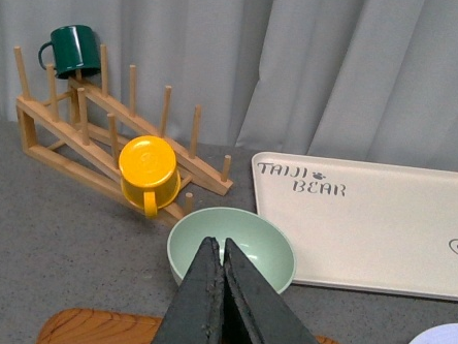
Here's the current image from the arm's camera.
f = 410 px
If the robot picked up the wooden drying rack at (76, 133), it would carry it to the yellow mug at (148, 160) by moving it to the right in the frame.
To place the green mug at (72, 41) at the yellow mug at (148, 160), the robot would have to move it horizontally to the right in the image.
